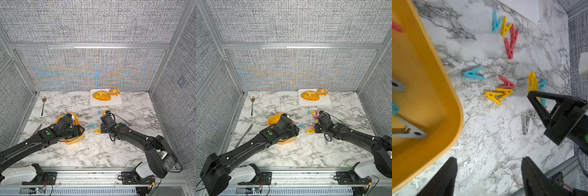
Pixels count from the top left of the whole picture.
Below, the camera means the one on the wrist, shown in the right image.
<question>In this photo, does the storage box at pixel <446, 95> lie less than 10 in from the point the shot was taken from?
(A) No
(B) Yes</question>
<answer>(B)</answer>
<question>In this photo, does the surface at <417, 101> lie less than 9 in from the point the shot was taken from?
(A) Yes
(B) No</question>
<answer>(A)</answer>
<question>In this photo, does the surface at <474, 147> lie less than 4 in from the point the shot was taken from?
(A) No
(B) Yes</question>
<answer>(A)</answer>
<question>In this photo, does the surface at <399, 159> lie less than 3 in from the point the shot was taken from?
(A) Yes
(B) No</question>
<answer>(B)</answer>
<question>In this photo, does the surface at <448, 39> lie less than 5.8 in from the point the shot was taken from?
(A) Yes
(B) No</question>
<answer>(B)</answer>
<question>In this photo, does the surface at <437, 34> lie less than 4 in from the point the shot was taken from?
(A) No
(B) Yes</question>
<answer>(A)</answer>
